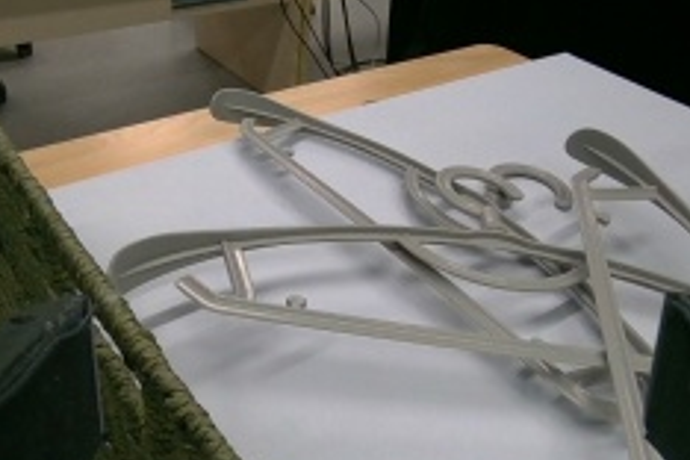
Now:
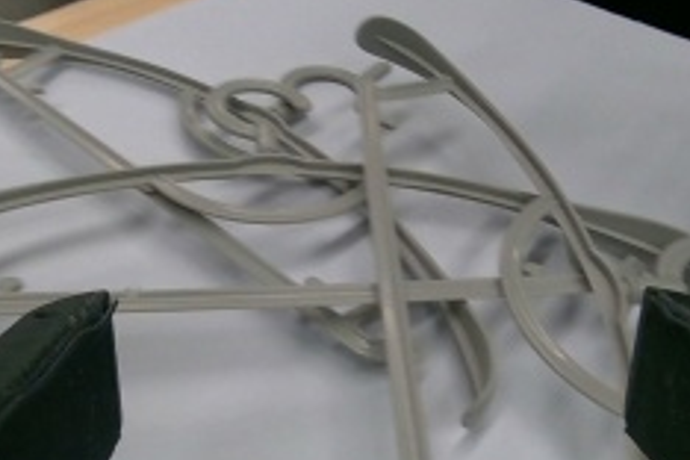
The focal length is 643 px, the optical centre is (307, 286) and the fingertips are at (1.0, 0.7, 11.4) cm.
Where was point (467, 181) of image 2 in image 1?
[671, 278]
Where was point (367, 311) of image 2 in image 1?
[591, 373]
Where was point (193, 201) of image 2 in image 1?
[434, 260]
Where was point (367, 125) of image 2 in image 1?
[585, 217]
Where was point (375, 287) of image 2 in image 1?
[604, 352]
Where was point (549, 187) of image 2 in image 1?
out of view
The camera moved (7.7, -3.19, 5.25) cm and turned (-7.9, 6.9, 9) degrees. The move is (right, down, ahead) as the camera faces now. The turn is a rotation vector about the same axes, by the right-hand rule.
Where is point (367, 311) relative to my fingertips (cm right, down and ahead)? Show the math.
Same point in image 1: (591, 373)
Lens distortion: small
With the camera's turn undone = (591, 373) rotated by (7.9, -6.9, -9) degrees = (505, 245)
Shift in x = 505 - 367 = 138 px
Pixels from centre = 505 - 307 = 198 px
Depth = (focal length * move right - pixels from centre * move ahead) / shift = (643 * 7.7 - 198 * 5.25) / 138 = (4951.1 - 1039.5) / 138 = 3911.6 / 138 = 28.3 cm
Right of the camera = (x - centre x) * depth / focal length = (367 - 307) * 28.3 / 643 = 2.6 cm
Down from the camera = (y - centre y) * depth / focal length = (311 - 286) * 28.3 / 643 = 1.1 cm
From the fingertips = (right, down, depth) - fingertips = (2.6, 1.1, 28.3) - (1.0, 0.7, 11.4) = (1.6, 0.4, 16.9) cm
Is that point where the fingertips would close? no
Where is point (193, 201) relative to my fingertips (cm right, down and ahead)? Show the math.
Same point in image 1: (434, 260)
Lens distortion: small
With the camera's turn undone = (434, 260) rotated by (7.9, -6.9, -9) degrees = (344, 158)
Shift in x = 344 - 193 = 151 px
Pixels from centre = 344 - 307 = 37 px
Depth = (focal length * move right - pixels from centre * move ahead) / shift = (643 * 7.7 - 37 * 5.25) / 151 = (4951.1 - 194.25) / 151 = 4756.85 / 151 = 31.5 cm
Right of the camera = (x - centre x) * depth / focal length = (193 - 307) * 31.5 / 643 = -5.6 cm
Down from the camera = (y - centre y) * depth / focal length = (201 - 286) * 31.5 / 643 = -4.2 cm
From the fingertips = (right, down, depth) - fingertips = (-5.6, -4.2, 31.5) - (1.0, 0.7, 11.4) = (-6.6, -4.9, 20.1) cm
Is that point where the fingertips would close? no
